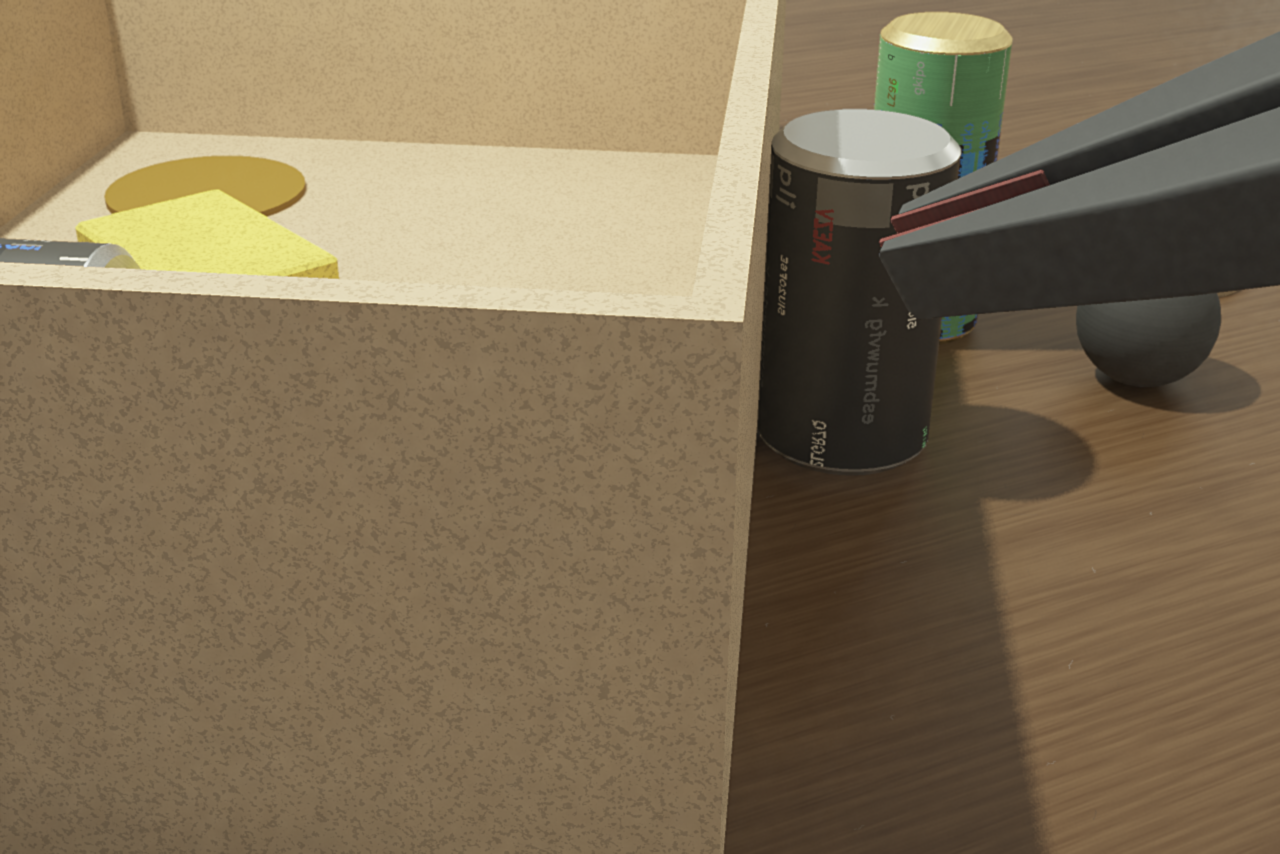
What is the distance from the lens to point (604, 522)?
0.304 m

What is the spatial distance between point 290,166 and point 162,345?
0.572m

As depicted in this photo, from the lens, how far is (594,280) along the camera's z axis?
716 millimetres

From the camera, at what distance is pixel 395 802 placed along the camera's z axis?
0.346m

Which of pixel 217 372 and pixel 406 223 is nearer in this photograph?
pixel 217 372

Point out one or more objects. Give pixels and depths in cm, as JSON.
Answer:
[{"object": "ball", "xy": [1150, 337], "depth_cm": 59.7}, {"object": "can", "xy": [841, 295], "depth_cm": 52.7}]

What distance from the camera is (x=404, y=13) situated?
85.6 cm

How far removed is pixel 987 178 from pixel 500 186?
22.38 inches

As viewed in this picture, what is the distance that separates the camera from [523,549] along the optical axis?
1.013ft

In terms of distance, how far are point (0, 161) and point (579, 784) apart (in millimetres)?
570

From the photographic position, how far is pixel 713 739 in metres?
0.327

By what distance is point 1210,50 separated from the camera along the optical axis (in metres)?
1.101

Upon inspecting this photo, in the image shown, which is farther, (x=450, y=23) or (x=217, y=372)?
(x=450, y=23)

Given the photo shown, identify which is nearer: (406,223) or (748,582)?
(748,582)

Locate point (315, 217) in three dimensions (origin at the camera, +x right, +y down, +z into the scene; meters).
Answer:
(-0.168, -0.109, 0.785)

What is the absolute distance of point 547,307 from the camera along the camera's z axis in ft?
0.932

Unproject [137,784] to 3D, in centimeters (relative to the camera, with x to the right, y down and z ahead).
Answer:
(-11.7, 8.3, 35.2)

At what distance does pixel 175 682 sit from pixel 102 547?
3.7 cm
